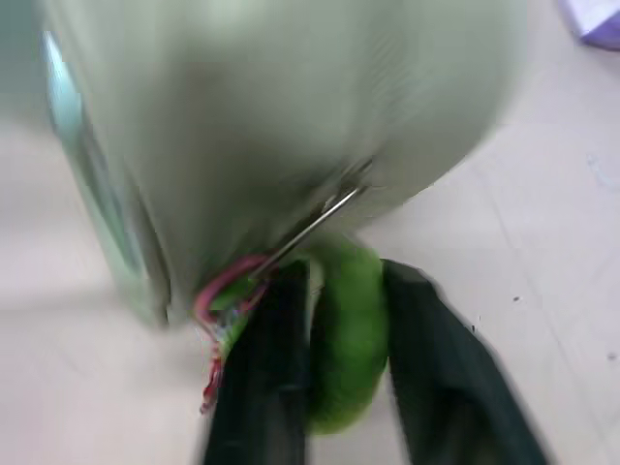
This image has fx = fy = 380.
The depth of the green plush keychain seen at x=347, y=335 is 79 millimeters.
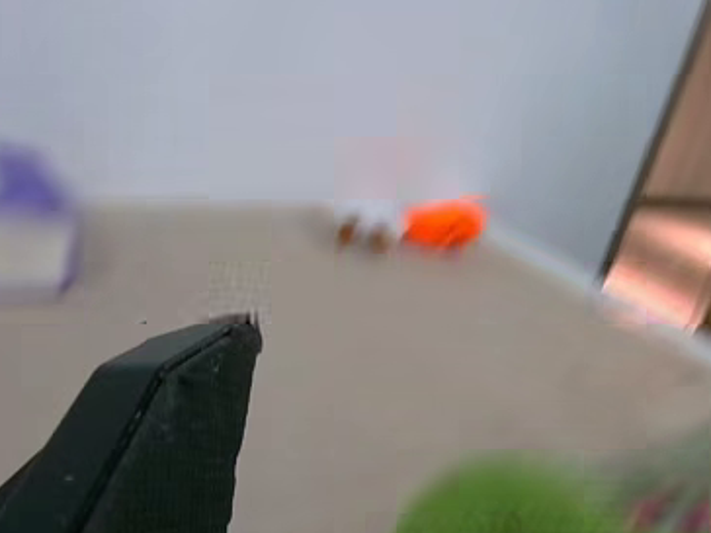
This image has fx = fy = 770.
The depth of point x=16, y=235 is 522 millimeters.
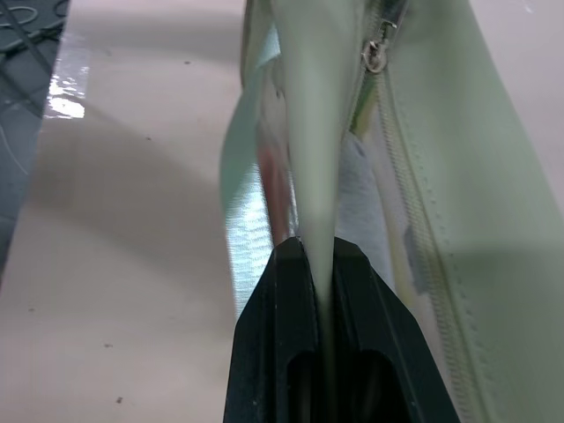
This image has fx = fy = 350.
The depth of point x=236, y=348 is 62 millimeters.
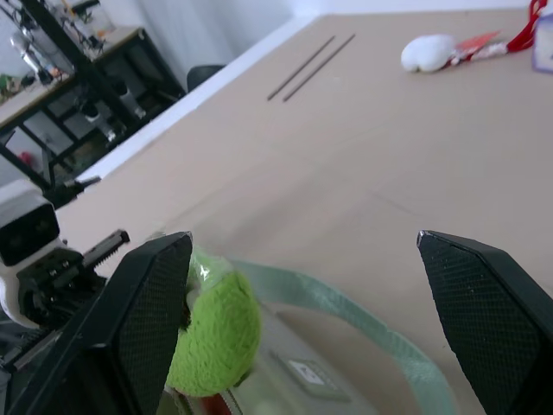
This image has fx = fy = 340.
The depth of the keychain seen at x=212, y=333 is 104 millimeters.
